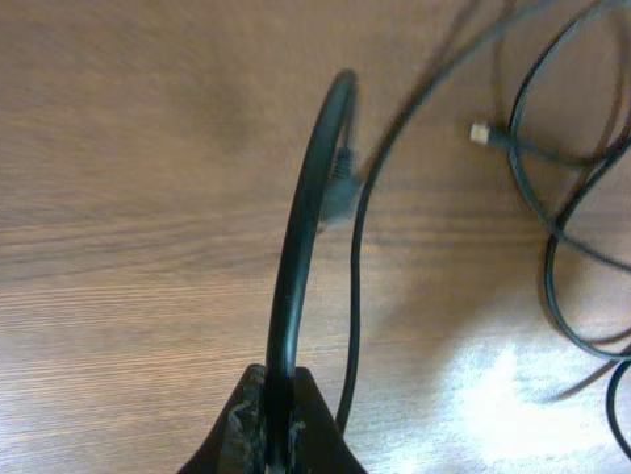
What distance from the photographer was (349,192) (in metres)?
0.290

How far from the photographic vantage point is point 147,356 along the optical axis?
26.8cm

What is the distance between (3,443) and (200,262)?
0.547ft

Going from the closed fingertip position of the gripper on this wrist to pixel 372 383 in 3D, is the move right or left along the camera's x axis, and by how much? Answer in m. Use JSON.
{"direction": "right", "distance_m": 0.049}

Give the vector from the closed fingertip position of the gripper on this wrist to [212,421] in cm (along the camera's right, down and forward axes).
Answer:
(-6.3, 9.2, 19.1)

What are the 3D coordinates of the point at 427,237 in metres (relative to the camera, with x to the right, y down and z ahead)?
(0.079, 0.000, 0.310)

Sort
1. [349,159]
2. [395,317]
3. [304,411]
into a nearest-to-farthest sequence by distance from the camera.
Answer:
[304,411] → [349,159] → [395,317]

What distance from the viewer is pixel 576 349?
361mm

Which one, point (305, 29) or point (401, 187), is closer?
point (305, 29)

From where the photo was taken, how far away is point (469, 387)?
33.8 centimetres

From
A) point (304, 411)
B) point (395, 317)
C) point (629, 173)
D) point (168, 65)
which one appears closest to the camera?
point (304, 411)

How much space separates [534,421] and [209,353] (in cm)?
27.3

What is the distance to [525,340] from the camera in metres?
0.346

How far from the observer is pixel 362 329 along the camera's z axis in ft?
1.005

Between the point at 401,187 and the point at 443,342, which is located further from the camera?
the point at 443,342

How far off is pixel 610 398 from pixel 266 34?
0.401 meters

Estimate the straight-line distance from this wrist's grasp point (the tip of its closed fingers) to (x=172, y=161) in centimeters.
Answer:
19.7

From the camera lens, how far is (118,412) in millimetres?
268

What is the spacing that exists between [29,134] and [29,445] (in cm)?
19.3

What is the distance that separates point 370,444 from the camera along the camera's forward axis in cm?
32.2

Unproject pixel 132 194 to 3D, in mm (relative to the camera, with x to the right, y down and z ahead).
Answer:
(-112, -26, 253)

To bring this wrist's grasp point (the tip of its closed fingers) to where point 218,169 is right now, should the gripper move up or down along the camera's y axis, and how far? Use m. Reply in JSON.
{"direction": "up", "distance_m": 0.076}

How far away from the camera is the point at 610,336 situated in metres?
0.369

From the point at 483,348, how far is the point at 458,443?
7.9 cm

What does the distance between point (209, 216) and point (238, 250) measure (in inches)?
1.14

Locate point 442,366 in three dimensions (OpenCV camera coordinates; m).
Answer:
(0.095, 0.098, 0.329)

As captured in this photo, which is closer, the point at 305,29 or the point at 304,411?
the point at 304,411
